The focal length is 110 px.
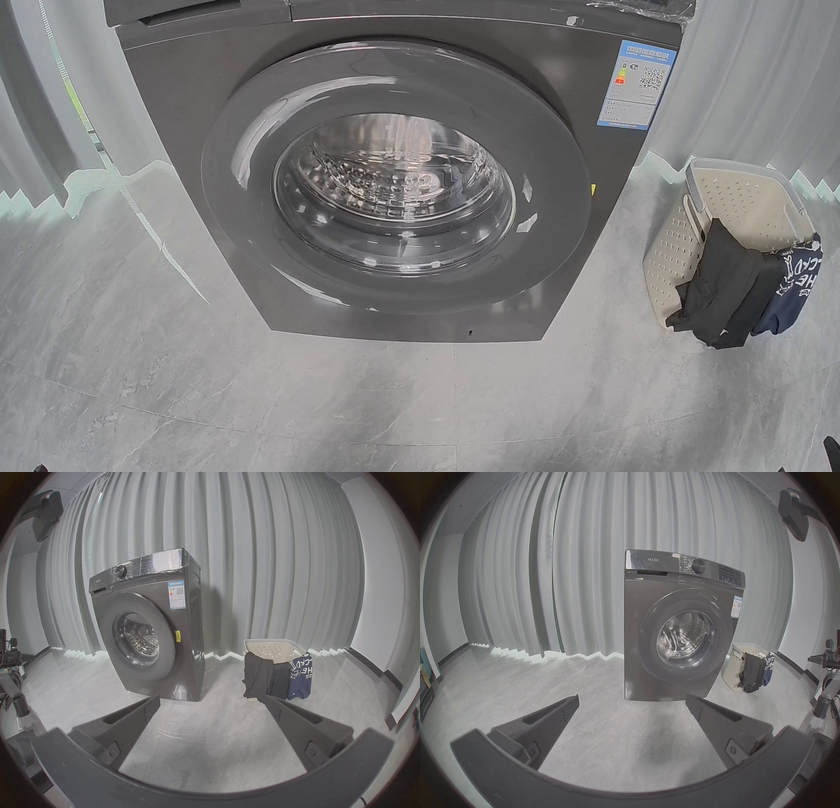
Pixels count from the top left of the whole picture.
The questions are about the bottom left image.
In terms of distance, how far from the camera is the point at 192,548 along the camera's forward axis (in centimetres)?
76.3

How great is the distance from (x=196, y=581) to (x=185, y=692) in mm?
642

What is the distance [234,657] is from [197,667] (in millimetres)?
647

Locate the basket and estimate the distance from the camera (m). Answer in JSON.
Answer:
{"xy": [275, 650], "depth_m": 0.761}

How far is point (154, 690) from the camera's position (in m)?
0.66

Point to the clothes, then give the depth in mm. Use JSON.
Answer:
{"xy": [263, 676], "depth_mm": 511}

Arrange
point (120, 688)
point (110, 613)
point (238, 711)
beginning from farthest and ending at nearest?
point (120, 688), point (238, 711), point (110, 613)

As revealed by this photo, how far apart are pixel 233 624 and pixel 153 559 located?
874mm

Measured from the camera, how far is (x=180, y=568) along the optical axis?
367 mm

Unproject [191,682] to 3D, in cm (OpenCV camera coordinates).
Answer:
(-10.0, 23.7, 60.3)

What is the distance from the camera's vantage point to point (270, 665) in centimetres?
50.4

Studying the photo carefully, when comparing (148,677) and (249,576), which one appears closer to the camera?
(148,677)

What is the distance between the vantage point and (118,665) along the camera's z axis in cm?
56.7

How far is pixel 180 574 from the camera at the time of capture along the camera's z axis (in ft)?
1.26

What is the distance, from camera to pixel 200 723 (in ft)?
1.83

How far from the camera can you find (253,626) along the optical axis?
1078 mm

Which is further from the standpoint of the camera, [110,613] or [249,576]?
[249,576]

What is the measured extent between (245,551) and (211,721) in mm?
1233

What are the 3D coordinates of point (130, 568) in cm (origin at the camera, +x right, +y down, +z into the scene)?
(-33.9, -30.0, 37.2)
